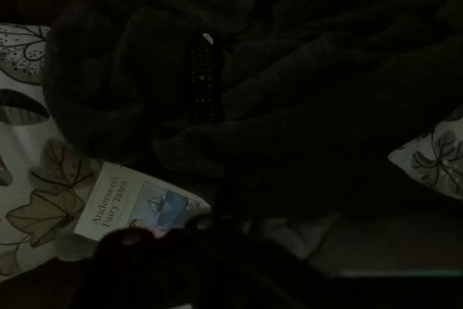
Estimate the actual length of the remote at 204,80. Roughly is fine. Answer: About 15 centimetres.
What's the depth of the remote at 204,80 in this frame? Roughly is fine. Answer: Close to 68 centimetres.
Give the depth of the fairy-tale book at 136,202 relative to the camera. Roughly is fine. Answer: Approximately 66 centimetres.
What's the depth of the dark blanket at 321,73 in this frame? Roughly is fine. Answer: 61 centimetres or so.
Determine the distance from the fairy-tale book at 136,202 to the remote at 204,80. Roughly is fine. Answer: Estimated: 23 centimetres.
